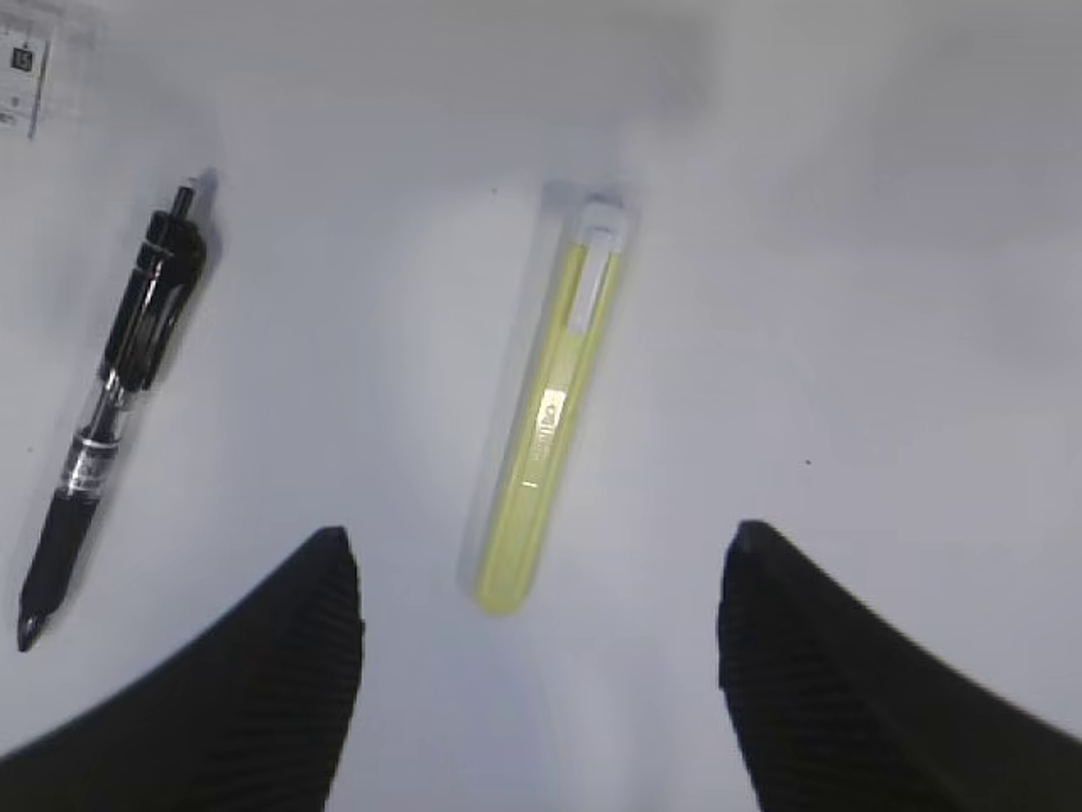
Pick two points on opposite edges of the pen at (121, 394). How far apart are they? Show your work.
Actual size ≈ 14.2 cm
Endpoints: (32, 643), (194, 195)
Size in the image = √((194 - 32)² + (643 - 195)²) = 476 px
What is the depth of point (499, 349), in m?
0.241
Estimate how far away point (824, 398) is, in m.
0.250
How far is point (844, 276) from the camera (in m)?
0.241
